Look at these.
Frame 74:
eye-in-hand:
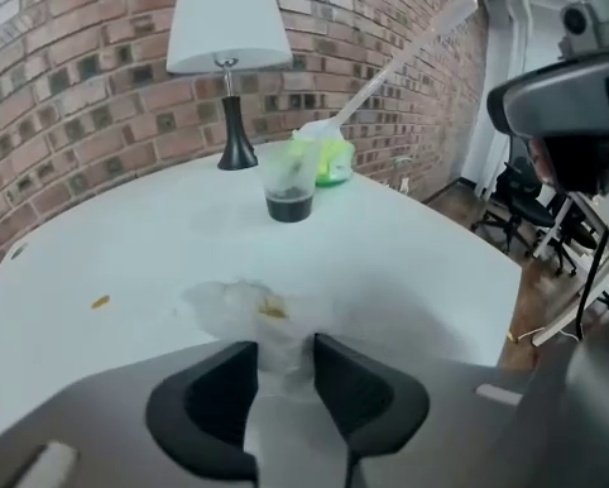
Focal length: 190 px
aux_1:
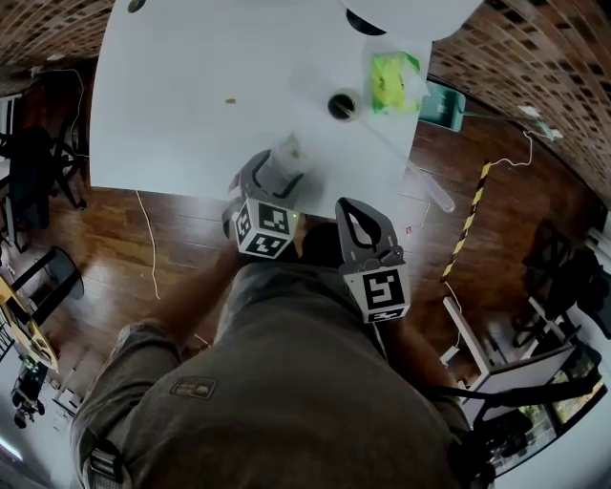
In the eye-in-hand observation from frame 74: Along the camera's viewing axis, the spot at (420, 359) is 10.2 cm out.
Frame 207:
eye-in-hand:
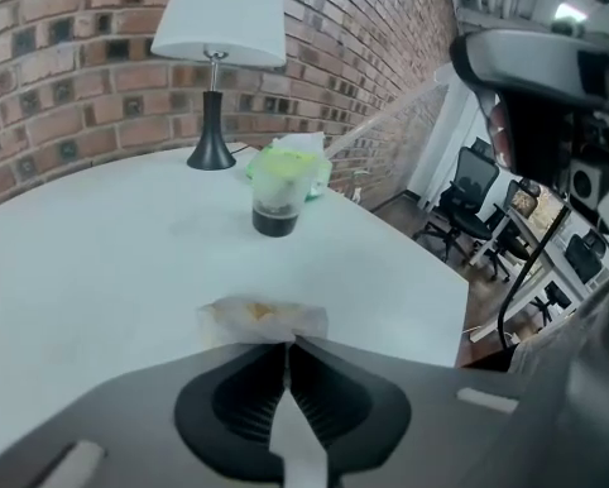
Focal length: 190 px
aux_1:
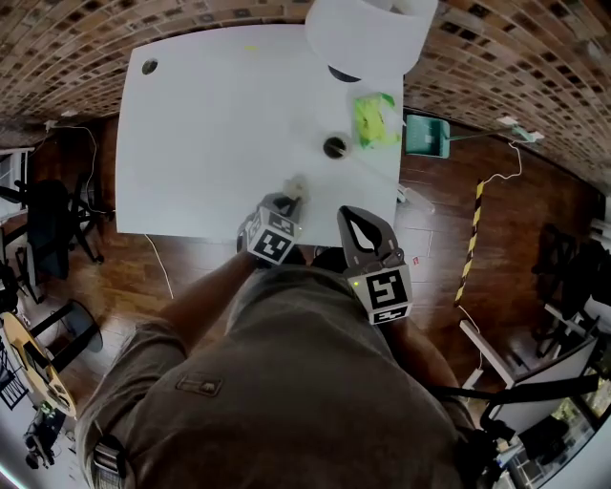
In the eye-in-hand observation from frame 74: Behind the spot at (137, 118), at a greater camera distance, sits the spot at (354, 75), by 26.8 cm.
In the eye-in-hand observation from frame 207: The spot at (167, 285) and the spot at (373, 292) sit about 18.8 cm from each other.
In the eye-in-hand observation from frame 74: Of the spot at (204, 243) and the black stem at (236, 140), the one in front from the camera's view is the spot at (204, 243).
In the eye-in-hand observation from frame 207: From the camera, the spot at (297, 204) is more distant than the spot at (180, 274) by 5.7 cm.
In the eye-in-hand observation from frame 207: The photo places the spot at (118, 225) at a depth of 16.1 cm.
